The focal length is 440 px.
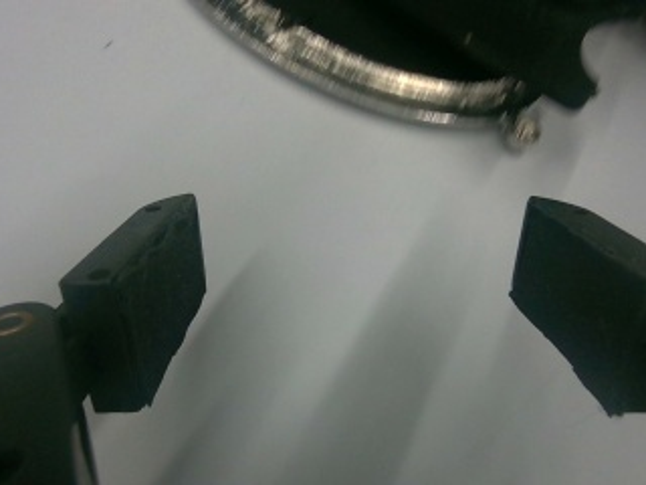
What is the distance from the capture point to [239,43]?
0.526 feet

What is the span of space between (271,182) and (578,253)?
0.281ft

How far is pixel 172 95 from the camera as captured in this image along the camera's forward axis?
14.3 centimetres

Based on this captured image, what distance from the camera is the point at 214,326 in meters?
0.111

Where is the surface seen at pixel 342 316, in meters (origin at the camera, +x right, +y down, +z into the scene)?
(0.005, 0.020, 0.119)

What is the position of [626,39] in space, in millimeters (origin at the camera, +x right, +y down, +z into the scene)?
(152, -102, 215)

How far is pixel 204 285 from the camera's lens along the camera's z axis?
0.111 metres

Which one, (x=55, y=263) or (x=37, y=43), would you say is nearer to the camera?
(x=55, y=263)

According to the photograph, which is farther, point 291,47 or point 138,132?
point 291,47

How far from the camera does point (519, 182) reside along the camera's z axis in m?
0.155

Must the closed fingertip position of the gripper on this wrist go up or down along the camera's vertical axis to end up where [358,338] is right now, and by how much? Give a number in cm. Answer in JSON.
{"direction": "down", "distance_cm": 3.0}

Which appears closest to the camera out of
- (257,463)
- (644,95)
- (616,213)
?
(257,463)

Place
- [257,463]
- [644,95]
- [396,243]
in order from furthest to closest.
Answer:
[644,95], [396,243], [257,463]

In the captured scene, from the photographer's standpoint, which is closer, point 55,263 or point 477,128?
point 55,263

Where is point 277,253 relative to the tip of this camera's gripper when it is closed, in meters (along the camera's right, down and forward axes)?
(-0.020, 0.008, 0.016)

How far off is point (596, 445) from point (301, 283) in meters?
0.090

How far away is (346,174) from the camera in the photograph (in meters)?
0.142

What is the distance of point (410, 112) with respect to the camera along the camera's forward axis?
0.158 metres

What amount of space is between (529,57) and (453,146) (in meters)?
0.037

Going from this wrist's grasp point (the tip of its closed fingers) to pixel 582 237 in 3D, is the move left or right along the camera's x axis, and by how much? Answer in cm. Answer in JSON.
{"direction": "right", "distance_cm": 4.2}

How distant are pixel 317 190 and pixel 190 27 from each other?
8.1 cm

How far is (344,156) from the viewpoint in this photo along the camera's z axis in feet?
0.476

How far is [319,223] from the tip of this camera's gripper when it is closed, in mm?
25

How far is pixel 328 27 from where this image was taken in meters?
0.160

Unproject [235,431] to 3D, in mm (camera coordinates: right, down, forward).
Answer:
(-20, 43, 100)

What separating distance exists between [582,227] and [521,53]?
3.38 inches

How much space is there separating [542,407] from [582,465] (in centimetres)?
1.6
